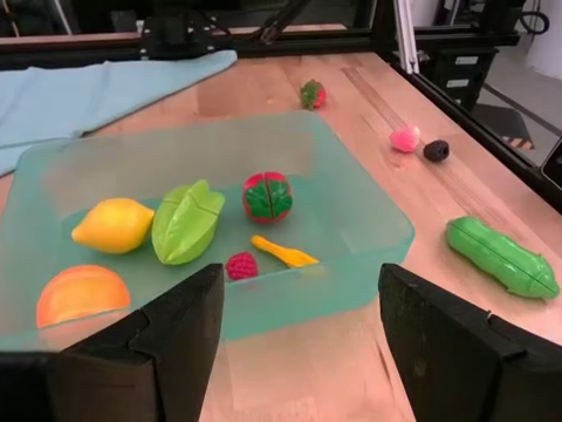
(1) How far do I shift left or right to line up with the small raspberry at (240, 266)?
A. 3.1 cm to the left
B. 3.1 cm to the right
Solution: A
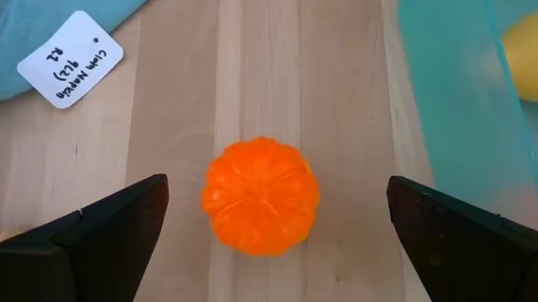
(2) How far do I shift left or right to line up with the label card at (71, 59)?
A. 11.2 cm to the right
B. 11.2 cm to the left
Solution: B
